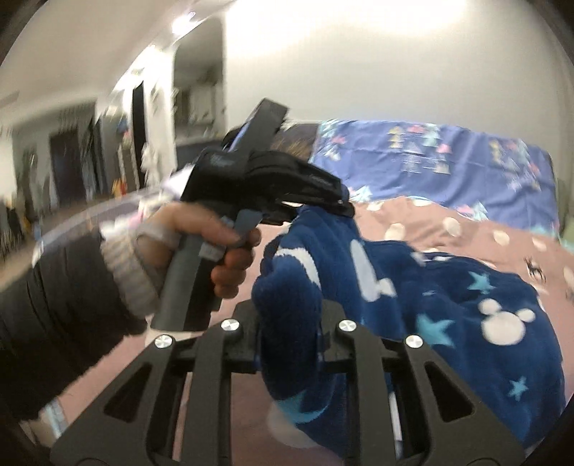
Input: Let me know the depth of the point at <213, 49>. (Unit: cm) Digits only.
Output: 233.9
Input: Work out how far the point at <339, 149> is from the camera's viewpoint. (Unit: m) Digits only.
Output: 1.144
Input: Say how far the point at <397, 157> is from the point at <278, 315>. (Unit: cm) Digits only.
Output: 112.1
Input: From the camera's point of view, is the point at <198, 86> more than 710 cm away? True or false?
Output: false
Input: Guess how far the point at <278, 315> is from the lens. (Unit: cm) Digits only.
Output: 8.0
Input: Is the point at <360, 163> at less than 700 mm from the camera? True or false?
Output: false
